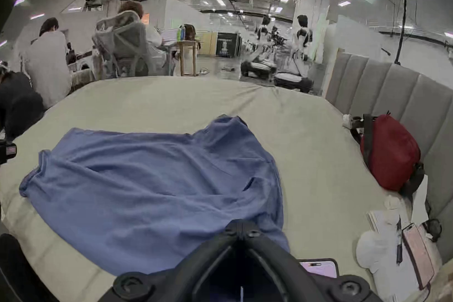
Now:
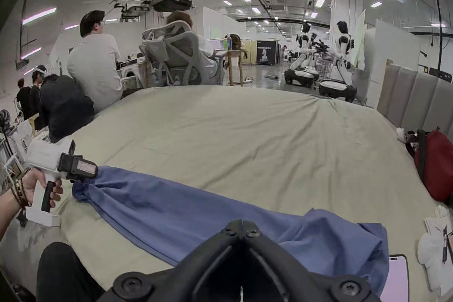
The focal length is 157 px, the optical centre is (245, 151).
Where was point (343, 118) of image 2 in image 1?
[282, 105]
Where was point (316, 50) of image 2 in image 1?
[274, 43]
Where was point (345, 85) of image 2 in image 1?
[300, 77]
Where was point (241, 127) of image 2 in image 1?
[164, 116]
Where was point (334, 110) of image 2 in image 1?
[274, 98]
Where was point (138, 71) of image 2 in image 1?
[92, 63]
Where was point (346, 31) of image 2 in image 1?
[305, 25]
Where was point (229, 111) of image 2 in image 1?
[160, 101]
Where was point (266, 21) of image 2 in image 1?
[230, 14]
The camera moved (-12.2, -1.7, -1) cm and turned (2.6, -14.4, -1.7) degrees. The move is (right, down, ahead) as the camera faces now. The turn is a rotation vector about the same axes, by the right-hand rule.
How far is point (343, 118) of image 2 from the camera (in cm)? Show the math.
Match in image 1: (282, 105)
Lens distortion: too large to triangulate
Estimated depth ≈ 63.6 cm
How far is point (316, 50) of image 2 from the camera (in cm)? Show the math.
Match in image 1: (274, 43)
Lens distortion: too large to triangulate
Estimated depth ≈ 274.7 cm
